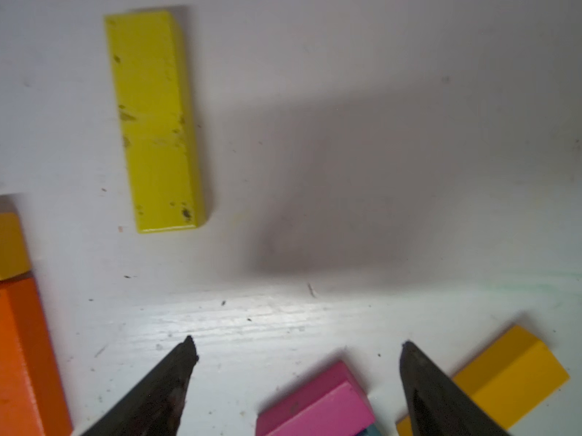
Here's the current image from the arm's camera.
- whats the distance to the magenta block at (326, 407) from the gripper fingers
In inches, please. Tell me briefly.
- 2.2 in, roughly.
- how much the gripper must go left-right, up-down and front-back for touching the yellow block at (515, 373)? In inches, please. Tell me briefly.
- It needs 4.6 in right, 1.5 in down and 0.7 in forward.
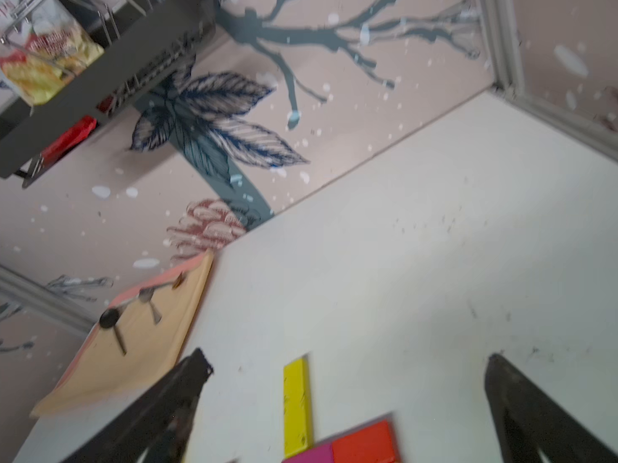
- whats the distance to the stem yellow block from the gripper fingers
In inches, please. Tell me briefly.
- 10.9 in, roughly.
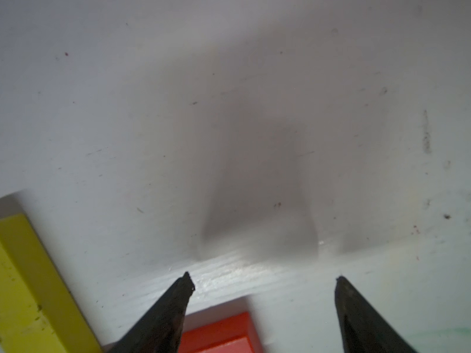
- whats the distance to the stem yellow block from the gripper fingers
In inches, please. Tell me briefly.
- 4.3 in, roughly.
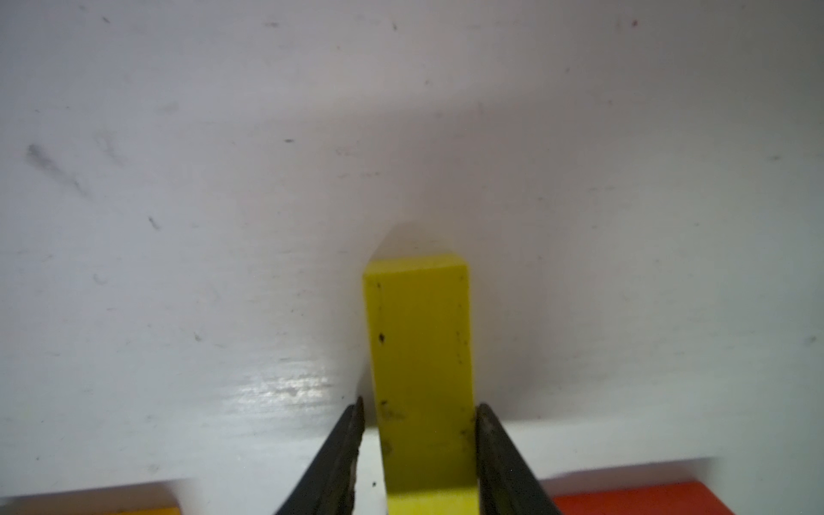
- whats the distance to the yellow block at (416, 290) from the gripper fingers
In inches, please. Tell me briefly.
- 1.8 in, roughly.
